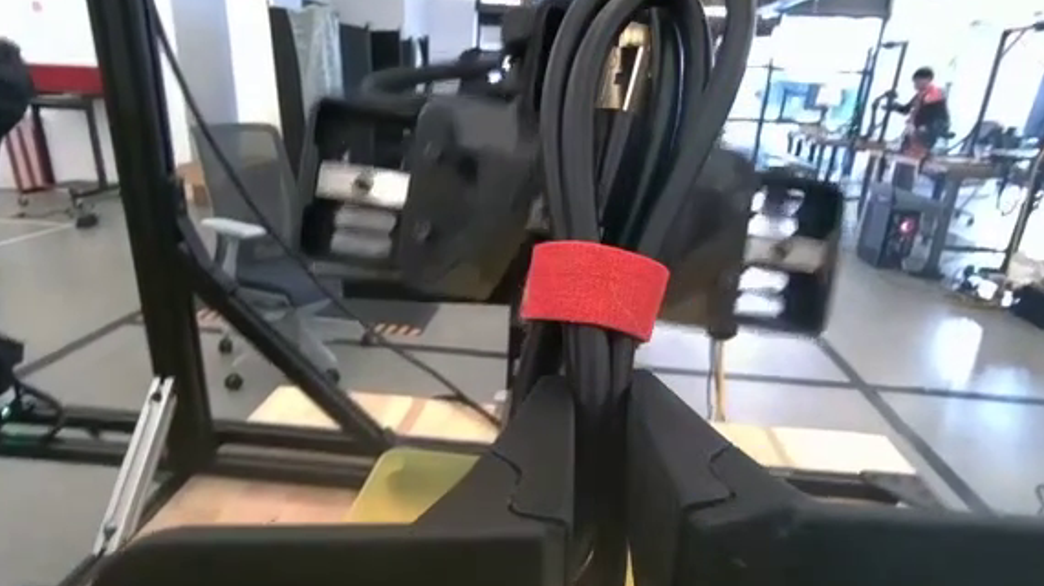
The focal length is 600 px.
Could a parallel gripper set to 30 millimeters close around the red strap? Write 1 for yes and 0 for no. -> 1
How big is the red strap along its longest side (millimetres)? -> About 23 millimeters.
